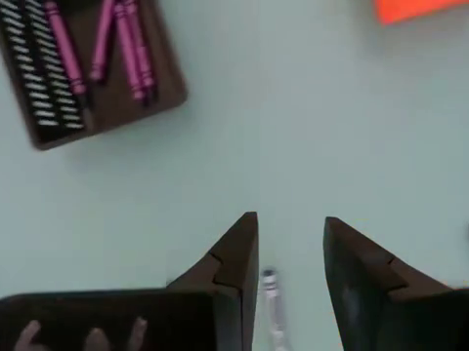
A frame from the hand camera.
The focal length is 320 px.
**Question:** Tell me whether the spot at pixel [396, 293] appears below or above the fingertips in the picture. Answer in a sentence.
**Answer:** The spot at pixel [396, 293] appears below the fingertips in the picture.

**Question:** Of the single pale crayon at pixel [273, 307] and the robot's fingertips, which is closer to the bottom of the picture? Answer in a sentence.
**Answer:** The single pale crayon at pixel [273, 307] is nearer the bottom of the picture than the robot's fingertips.

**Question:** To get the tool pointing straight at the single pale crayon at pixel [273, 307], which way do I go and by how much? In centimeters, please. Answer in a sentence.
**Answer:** To aim the arm at the single pale crayon at pixel [273, 307], jog it 0.4 cm to the left and 12.8 cm down.

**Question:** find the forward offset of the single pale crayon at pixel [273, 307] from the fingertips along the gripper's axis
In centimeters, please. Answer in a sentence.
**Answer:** Moving straight along its axis, the tool tip reaches the level of the single pale crayon at pixel [273, 307] after 9.9 cm.

